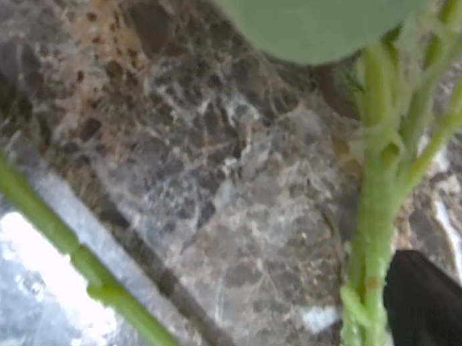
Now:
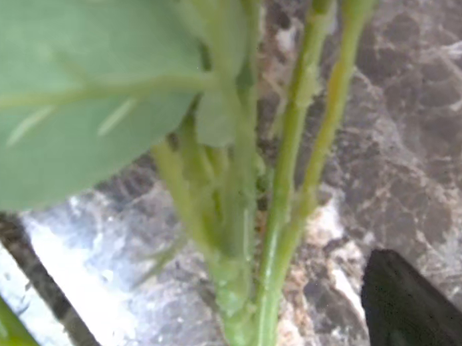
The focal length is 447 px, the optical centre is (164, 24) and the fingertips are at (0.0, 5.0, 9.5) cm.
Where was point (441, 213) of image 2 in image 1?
out of view
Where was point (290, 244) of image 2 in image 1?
[413, 168]
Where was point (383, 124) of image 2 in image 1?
out of view
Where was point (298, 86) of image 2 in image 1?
[451, 11]
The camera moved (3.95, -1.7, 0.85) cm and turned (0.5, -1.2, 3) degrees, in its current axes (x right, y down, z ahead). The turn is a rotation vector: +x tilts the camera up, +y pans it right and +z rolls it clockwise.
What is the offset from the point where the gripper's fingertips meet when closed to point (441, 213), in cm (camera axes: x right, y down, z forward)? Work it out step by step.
In image 1: out of view, so can't triangulate
Depth ≈ 13.0 cm
Right of the camera ≈ 8.1 cm
Down from the camera ≈ 5.2 cm
Offset = (right, down, depth) - fingertips = (8.1, 5.2, 13.0) - (0.0, 5.0, 9.5) = (8.1, 0.2, 3.5) cm
Between the fingers? no
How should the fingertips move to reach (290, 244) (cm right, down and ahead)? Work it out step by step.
In image 1: (413, 168)
Lens distortion: small
With the camera's turn undone = (413, 168) rotated by (-0.5, 1.2, -3) degrees = (434, 160)
Parallax in x = 434 - 290 = 144 px
Pixels from centre = 434 - 164 = 270 px
Depth = (focal length * move right - pixels from centre * move ahead) / parallax = (447 * 3.95 - 270 * 0.85) / 144 = (1765.65 - 229.5) / 144 = 1536.15 / 144 = 10.7 cm
Right of the camera ≈ 3.0 cm
Down from the camera ≈ 4.9 cm
Offset = (right, down, depth) - fingertips = (3.0, 4.9, 10.7) - (0.0, 5.0, 9.5) = (3.0, -0.1, 1.2) cm
Between the fingers? maybe
